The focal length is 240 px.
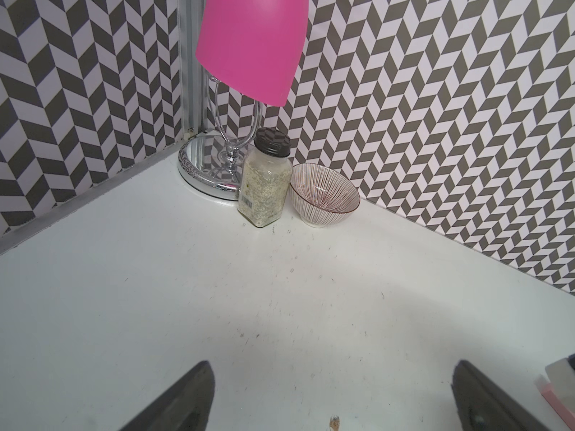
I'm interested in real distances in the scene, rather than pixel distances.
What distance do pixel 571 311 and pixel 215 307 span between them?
0.693 metres

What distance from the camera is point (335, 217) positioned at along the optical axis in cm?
34.5

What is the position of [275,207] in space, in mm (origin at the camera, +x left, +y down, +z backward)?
(12, -8, -342)

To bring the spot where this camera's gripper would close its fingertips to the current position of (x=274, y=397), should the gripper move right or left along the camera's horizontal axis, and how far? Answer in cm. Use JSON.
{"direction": "left", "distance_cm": 2.6}

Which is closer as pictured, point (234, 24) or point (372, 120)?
point (234, 24)

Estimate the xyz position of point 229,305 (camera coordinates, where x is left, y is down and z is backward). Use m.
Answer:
(0.059, 0.091, -0.260)

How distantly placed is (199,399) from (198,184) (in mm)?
323

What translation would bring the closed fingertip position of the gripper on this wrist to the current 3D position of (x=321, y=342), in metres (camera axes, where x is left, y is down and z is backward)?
(-0.023, 0.072, -0.163)

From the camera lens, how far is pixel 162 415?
0.219ft

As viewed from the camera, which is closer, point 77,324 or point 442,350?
point 77,324

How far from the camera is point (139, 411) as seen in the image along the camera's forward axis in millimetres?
188

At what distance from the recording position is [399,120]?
1.376 feet

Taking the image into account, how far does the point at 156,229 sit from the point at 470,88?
499mm

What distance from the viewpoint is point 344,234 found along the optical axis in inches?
15.55

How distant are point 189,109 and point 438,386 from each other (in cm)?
58.3

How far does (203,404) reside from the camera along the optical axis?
85 millimetres

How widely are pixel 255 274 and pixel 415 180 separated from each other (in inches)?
14.61

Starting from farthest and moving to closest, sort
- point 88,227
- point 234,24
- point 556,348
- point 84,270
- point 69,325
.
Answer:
point 556,348 > point 88,227 > point 84,270 > point 69,325 > point 234,24

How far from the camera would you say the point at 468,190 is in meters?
0.441

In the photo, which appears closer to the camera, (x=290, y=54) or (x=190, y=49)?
(x=290, y=54)

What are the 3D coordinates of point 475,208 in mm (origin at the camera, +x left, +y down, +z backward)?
(-398, -17, -454)

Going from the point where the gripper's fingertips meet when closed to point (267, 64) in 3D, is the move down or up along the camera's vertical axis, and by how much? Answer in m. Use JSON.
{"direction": "up", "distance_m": 0.171}

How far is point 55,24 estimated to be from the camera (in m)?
0.309

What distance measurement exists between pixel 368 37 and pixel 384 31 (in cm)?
2.5

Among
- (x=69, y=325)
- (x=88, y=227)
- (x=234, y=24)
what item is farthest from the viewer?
(x=88, y=227)

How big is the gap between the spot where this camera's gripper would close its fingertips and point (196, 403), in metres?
0.045

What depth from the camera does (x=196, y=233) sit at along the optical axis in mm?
322
